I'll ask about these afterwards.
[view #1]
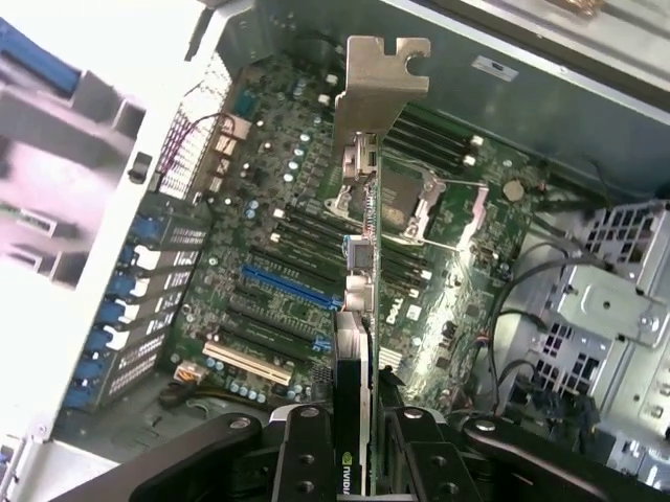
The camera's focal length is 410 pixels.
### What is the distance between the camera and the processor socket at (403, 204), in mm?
About 395 mm.

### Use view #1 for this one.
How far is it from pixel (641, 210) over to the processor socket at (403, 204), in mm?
About 204 mm.

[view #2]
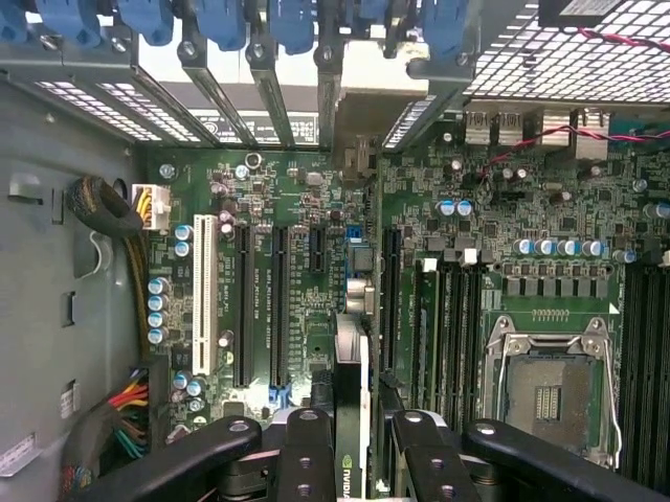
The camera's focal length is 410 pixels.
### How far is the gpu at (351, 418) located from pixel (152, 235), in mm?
About 160 mm.

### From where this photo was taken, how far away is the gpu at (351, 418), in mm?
About 128 mm.

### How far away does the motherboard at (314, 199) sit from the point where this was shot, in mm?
About 232 mm.

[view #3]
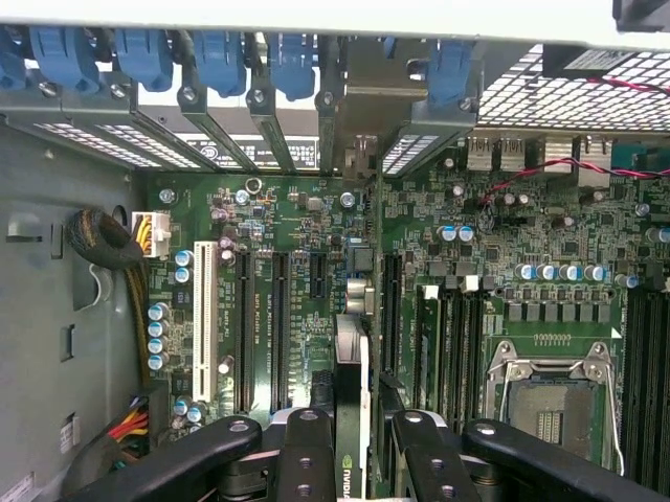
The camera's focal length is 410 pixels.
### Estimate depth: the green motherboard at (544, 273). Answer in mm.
About 228 mm.

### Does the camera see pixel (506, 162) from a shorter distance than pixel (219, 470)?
No.

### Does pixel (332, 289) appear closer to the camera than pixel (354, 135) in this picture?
No.

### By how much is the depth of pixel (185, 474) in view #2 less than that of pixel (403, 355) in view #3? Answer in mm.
153 mm.

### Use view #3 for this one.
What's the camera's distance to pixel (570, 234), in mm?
About 235 mm.

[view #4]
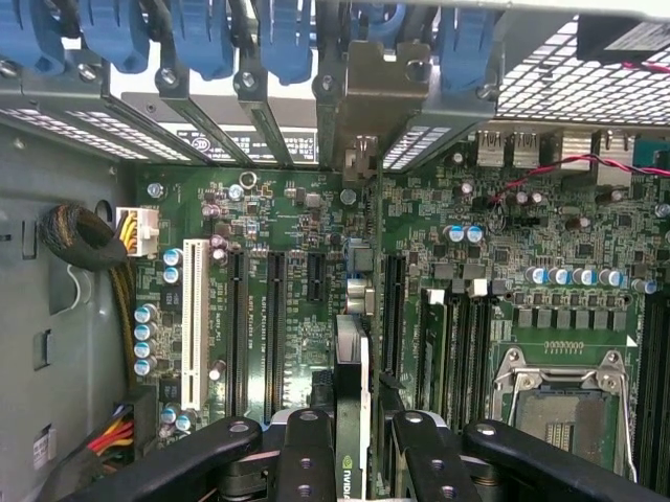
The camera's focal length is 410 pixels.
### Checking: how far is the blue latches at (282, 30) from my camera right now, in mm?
About 91 mm.

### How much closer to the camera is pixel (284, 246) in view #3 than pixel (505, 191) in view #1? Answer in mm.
163 mm.

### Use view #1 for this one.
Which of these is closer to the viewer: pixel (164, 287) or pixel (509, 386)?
Pixel (164, 287).

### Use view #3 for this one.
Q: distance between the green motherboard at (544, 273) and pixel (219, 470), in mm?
About 202 mm.

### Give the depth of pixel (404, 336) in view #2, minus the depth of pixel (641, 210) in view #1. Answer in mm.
-117 mm.

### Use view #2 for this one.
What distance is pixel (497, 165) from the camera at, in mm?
About 232 mm.

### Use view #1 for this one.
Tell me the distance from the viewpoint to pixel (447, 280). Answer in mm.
About 399 mm.

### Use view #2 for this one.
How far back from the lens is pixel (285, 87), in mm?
About 141 mm.

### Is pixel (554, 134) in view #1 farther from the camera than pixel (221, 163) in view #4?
Yes.

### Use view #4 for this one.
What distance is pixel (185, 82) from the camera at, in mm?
About 105 mm.

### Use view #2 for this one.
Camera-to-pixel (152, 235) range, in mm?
About 230 mm.

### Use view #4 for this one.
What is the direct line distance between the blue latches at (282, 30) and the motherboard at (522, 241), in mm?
About 176 mm.

